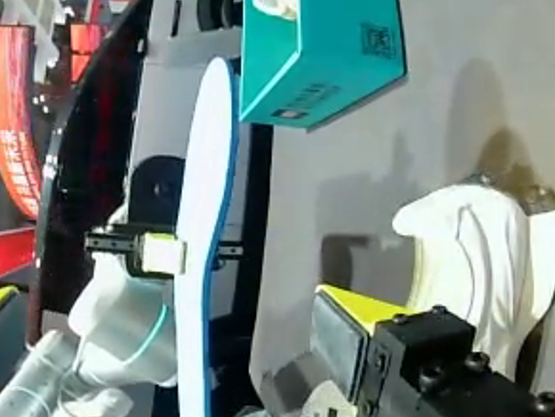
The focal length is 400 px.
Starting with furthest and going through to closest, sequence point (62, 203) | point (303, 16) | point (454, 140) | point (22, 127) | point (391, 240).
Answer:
point (22, 127) → point (62, 203) → point (391, 240) → point (303, 16) → point (454, 140)

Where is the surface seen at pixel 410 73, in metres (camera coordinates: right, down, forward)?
(0.165, -0.151, 0.449)

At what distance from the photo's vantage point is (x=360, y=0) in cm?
44.1

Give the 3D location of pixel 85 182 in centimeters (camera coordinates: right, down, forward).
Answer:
(-128.1, -15.7, 250.3)

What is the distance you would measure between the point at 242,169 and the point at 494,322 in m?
2.597

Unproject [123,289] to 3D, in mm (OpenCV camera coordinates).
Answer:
(-185, 105, 471)

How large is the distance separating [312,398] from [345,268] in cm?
34.4

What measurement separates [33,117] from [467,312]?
6.758 meters

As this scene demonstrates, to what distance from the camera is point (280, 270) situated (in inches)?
36.15

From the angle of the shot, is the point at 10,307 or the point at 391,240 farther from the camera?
the point at 391,240

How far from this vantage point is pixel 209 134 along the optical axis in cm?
24.5

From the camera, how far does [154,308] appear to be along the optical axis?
48.5 cm

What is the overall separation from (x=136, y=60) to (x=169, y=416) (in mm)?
2543

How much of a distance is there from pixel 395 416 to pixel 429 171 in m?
0.375

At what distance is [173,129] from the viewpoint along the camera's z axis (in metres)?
2.593

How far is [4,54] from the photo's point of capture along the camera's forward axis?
506.9cm

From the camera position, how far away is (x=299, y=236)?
0.820 meters

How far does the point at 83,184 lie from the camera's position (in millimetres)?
2501

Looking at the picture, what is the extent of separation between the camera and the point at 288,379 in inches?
30.45

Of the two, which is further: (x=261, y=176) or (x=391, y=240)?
(x=261, y=176)

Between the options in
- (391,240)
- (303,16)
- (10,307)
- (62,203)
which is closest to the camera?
(10,307)

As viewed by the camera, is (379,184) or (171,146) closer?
(379,184)

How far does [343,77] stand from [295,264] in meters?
0.437
